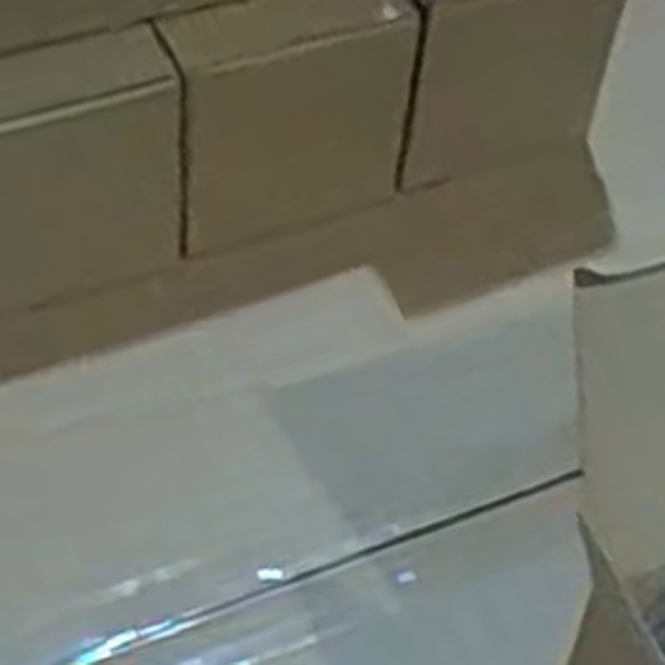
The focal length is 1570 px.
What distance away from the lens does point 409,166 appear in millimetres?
614

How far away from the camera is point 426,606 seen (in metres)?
0.513

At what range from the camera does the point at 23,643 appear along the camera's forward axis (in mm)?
485

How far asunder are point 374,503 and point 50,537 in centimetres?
10.7

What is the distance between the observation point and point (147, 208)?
0.551 m

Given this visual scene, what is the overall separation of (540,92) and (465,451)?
14.9 cm

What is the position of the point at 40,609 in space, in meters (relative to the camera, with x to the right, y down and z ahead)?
(-0.090, 0.085, 0.491)

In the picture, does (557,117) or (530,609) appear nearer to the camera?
(530,609)

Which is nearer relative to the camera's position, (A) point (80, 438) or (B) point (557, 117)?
(A) point (80, 438)

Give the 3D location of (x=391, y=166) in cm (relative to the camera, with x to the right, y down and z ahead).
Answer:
(2.3, -6.5, 61.4)

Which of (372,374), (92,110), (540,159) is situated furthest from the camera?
(540,159)

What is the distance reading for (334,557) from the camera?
1.704 feet

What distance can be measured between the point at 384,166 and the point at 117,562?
0.197 m

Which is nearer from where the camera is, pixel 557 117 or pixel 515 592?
pixel 515 592

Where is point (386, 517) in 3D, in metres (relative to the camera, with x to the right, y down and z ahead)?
(0.018, 0.062, 0.530)

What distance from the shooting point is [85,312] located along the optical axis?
0.577 metres

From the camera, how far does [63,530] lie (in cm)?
50.8

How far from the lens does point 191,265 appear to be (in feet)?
1.938

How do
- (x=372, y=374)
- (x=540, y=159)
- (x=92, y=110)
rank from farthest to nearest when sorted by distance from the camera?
1. (x=540, y=159)
2. (x=372, y=374)
3. (x=92, y=110)

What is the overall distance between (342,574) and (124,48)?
0.188 metres

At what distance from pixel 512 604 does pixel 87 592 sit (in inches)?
5.36

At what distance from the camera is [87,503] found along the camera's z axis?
514mm

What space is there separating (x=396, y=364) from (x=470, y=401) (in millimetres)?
30
